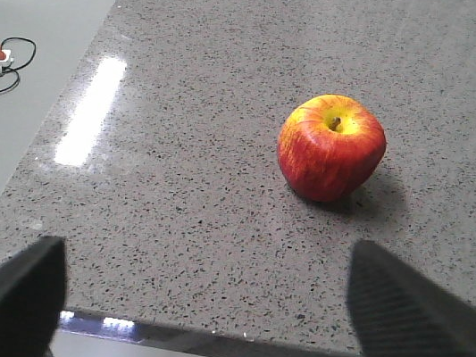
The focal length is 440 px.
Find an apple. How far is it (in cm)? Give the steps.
Location: (332, 143)
Endpoints: (290, 185), (365, 110)
Span in pixels = √((365 - 290)² + (185 - 110)²) = 106 px
Physical span ≈ 7.3 cm
Depth = focal length × physical span / span in pixels = 440 × 7.3 / 106 = 30.3 cm
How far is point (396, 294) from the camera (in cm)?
9.0
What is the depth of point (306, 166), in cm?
29.3
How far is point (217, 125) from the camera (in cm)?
37.8
